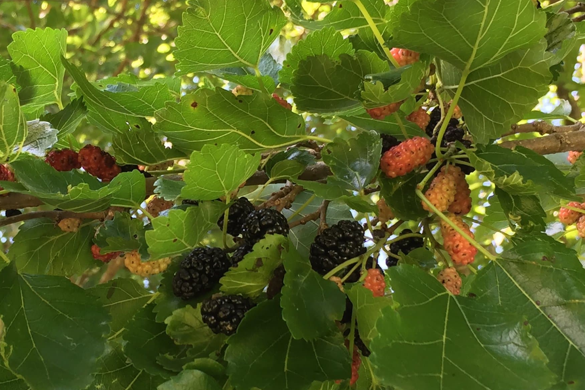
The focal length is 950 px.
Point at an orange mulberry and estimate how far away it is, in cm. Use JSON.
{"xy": [406, 156], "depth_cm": 37.4}
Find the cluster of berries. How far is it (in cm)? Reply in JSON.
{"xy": [84, 161], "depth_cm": 44.3}
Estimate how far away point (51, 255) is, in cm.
46.0
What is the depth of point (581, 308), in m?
0.35
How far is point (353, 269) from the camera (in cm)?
38.0
